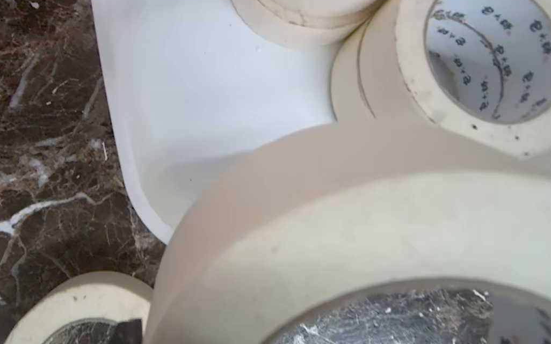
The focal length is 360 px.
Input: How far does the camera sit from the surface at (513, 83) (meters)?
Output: about 0.270 metres
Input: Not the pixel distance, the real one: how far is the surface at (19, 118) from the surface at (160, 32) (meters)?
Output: about 0.120 metres
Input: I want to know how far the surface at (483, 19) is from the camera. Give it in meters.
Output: about 0.267 metres
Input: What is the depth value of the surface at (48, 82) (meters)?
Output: about 0.228 metres
